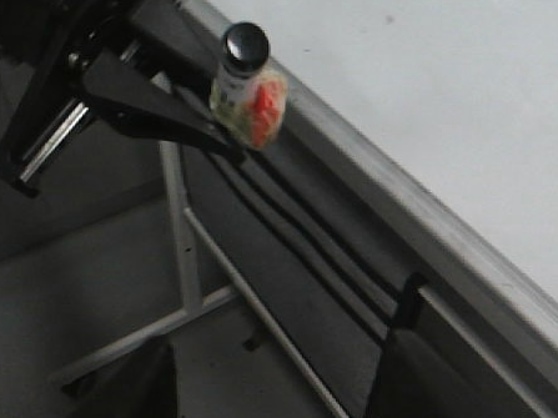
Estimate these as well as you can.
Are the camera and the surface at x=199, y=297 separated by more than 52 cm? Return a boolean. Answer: true
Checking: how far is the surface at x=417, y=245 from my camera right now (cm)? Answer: 41.7 cm
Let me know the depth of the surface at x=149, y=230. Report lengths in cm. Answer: 143.2 cm
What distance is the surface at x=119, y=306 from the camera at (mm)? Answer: 1297 mm
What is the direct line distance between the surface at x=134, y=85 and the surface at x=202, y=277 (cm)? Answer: 92.6 cm
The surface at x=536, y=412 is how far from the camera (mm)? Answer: 411 mm
